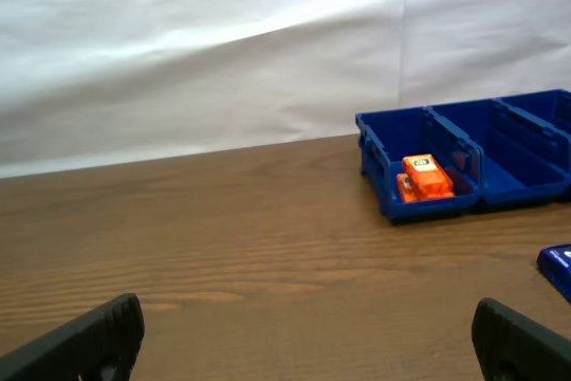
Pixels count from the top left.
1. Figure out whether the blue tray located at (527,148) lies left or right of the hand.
Right.
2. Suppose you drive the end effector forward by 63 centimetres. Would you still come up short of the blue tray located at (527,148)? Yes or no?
No.
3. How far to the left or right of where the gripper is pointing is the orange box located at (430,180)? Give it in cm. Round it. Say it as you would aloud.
Right thirteen centimetres.
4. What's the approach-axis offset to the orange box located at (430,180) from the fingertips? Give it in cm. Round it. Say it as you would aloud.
Twenty-eight centimetres.
